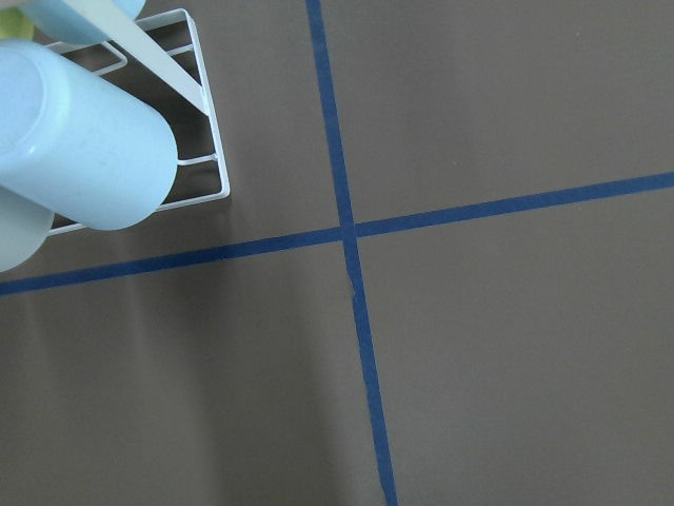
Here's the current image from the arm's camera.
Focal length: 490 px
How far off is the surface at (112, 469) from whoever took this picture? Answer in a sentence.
The camera sees the surface at (112, 469) at a depth of 35.2 cm.
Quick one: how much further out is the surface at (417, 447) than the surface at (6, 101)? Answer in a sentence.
The distance from the camera to the surface at (417, 447) minus the distance to the surface at (6, 101) comes out to 14.8 cm.
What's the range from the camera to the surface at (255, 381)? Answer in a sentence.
In camera coordinates, the surface at (255, 381) has a depth of 34.5 cm.
